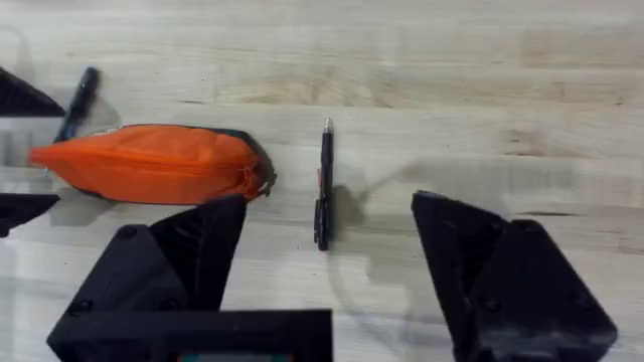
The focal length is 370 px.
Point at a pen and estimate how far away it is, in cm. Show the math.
Position in the image: (323, 204)
Endpoints: (322, 250), (325, 123)
Size in the image = √((325 − 322)² + (250 − 123)²) = 127 px
Actual size ≈ 13.9 cm
Distance = focal length × actual size ÷ size in the image = 370 × 13.9 ÷ 127 = 40.5 cm
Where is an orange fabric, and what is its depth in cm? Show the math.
Position in the image: (151, 164)
Endpoints: (30, 159), (252, 168)
Size in the image = √((252 − 30)² + (168 − 159)²) = 222 px
Actual size ≈ 21.8 cm
Distance = focal length × actual size ÷ size in the image = 370 × 21.8 ÷ 222 = 36.3 cm
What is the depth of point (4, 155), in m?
0.47
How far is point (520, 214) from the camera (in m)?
0.38
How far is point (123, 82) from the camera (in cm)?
44.9
